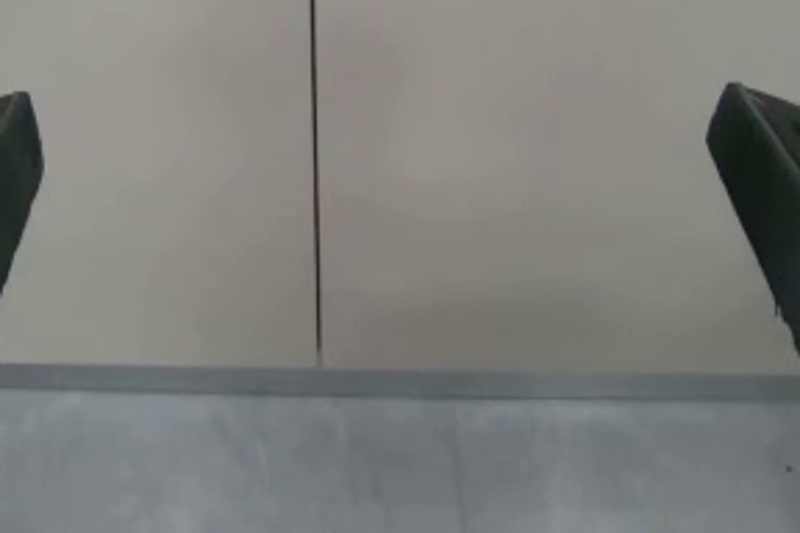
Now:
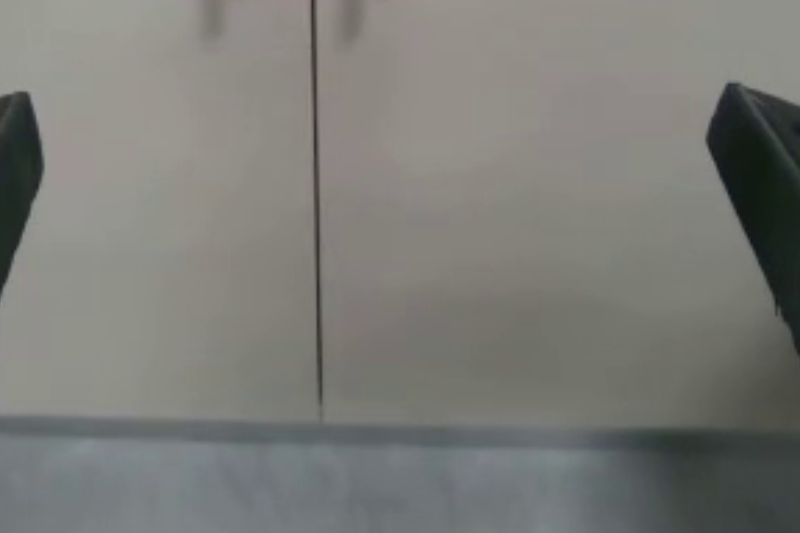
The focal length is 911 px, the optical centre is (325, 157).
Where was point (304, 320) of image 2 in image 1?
[301, 255]
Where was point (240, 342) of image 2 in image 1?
[233, 280]
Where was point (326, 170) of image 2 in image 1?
[324, 82]
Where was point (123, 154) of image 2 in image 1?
[107, 64]
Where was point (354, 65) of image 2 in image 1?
out of view
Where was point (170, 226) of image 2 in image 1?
[158, 147]
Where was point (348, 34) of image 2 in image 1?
out of view
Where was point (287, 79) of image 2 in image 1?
out of view
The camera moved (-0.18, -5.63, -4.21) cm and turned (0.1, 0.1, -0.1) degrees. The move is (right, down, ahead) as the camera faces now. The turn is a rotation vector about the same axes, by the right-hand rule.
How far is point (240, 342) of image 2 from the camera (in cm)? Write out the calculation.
Same point in image 1: (233, 280)
Lens distortion: small
With the camera's turn undone = (233, 280) rotated by (-0.1, -0.1, 0.1) degrees = (231, 281)
Disparity in y = 281 - 342 = -61 px
Pixels from centre = 281 - 157 = 124 px
Depth = (focal length · move down - pixels from centre · move ahead) / disparity = (911 · (-5.63) - 124 · (-4.21)) / (-61) = (-5128.93 - (-522.04)) / (-61) = -4606.89 / (-61) = 75.5 cm
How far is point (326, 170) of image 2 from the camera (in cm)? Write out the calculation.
Same point in image 1: (324, 82)
Lens distortion: small
With the camera's turn undone = (324, 82) rotated by (-0.1, -0.1, 0.1) degrees = (323, 84)
Disparity in y = 84 - 170 = -86 px
Pixels from centre = 84 - 157 = -73 px
Depth = (focal length · move down - pixels from centre · move ahead) / disparity = (911 · (-5.63) - (-73) · (-4.21)) / (-86) = (-5128.93 - 307.33) / (-86) = -5436.26 / (-86) = 63.2 cm
